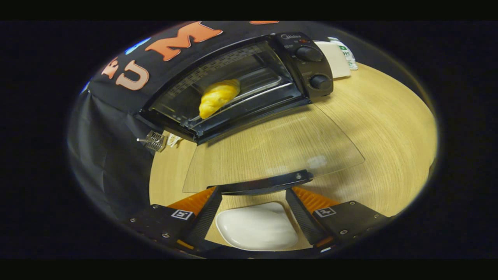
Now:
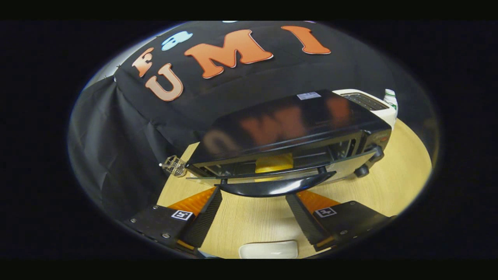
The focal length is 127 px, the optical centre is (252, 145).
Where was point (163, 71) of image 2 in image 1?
[128, 67]
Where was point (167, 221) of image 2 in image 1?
on the gripper
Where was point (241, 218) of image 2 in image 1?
[209, 163]
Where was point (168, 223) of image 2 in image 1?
on the gripper
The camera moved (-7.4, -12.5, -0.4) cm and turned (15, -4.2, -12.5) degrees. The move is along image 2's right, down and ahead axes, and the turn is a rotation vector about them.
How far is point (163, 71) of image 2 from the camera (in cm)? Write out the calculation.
Match in image 1: (128, 67)
Lens distortion: too large to triangulate
Depth by eye ≈ 55.5 cm
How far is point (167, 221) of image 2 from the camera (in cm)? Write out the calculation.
Match in image 1: it moves with the camera, so can't triangulate
Depth by eye ≈ 5.6 cm
